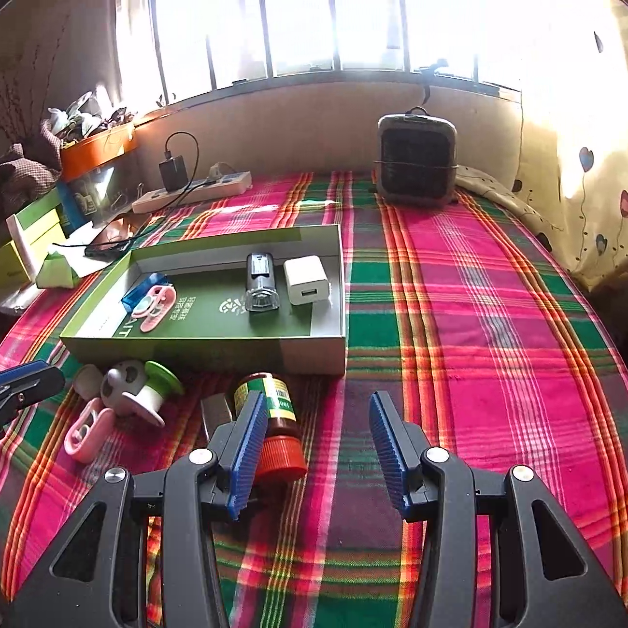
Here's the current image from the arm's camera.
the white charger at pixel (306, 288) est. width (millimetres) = 32
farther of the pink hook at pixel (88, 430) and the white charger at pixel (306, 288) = white charger
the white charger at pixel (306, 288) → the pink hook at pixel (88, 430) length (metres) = 0.19
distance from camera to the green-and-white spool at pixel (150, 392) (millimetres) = 161
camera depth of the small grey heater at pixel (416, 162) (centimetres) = 34
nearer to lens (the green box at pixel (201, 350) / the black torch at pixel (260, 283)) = green box
